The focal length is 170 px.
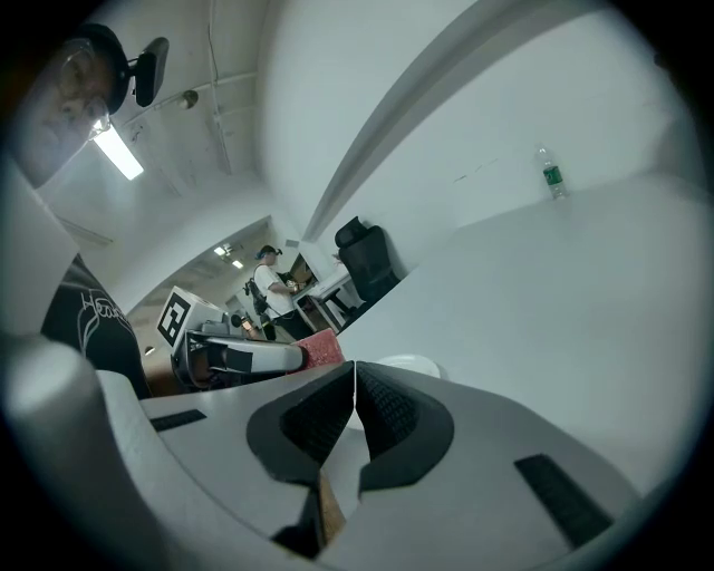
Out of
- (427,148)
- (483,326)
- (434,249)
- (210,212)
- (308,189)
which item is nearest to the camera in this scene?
(483,326)

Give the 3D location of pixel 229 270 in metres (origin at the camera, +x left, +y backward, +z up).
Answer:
(3.614, -4.141, 0.389)

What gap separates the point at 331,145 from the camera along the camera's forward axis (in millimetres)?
932

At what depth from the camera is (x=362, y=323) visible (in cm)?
49.1

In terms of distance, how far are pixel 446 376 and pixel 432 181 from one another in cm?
94.1

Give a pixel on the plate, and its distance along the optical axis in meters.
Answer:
(411,364), 0.236 meters

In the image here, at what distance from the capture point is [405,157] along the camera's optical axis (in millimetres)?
798

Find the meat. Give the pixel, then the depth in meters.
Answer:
(321, 349), 0.153 meters

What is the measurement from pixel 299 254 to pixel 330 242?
1455 mm

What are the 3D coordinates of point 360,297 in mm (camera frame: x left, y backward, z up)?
(-45, -1580, -124)

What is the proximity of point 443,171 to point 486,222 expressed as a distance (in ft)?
1.107

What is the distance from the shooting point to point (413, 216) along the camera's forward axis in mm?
1013

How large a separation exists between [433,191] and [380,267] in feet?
2.219

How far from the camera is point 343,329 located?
1.354 metres

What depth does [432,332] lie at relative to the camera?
0.283 meters

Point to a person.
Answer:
(267, 284)

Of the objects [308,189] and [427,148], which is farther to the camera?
[308,189]

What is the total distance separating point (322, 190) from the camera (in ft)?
4.273

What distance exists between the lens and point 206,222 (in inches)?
76.66

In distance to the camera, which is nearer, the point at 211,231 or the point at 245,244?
the point at 211,231
